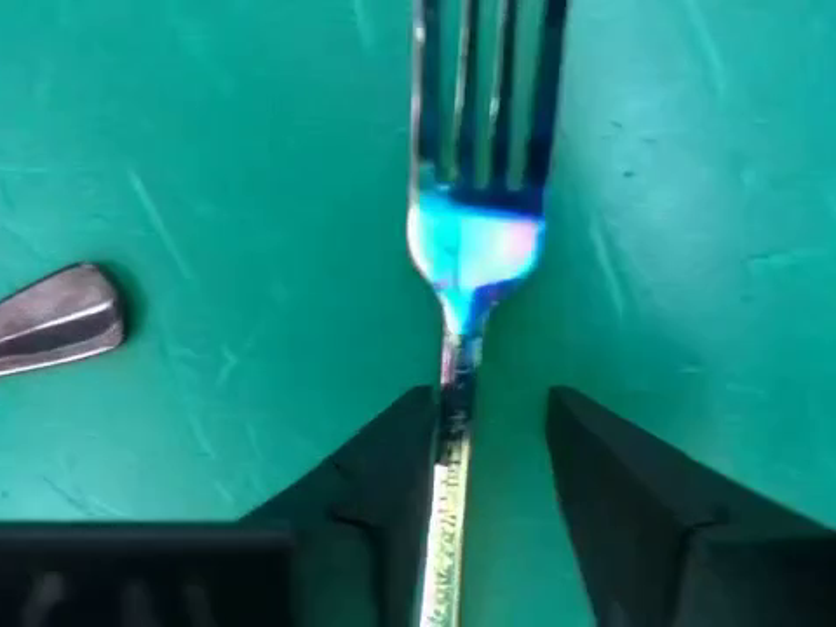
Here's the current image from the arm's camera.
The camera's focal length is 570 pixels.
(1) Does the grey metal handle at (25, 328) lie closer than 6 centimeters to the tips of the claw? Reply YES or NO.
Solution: NO.
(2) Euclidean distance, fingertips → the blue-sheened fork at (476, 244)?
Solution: 3.5 centimeters.
